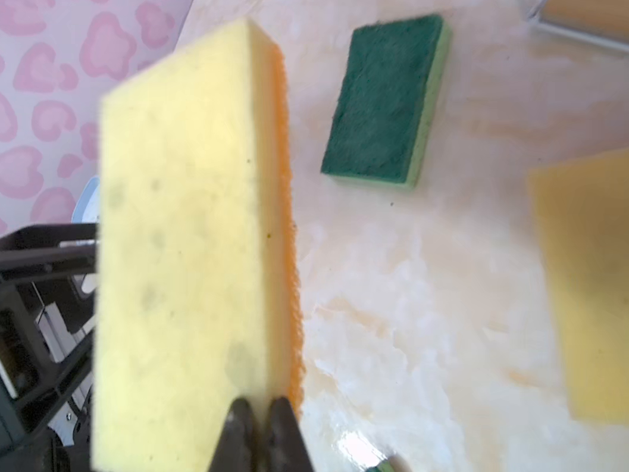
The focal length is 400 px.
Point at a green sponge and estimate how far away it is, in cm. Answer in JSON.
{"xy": [382, 118], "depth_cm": 28.6}
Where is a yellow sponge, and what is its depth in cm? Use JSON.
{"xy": [196, 297], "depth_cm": 9.8}
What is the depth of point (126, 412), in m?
0.109
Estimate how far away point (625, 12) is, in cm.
21.4
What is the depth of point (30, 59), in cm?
53.9
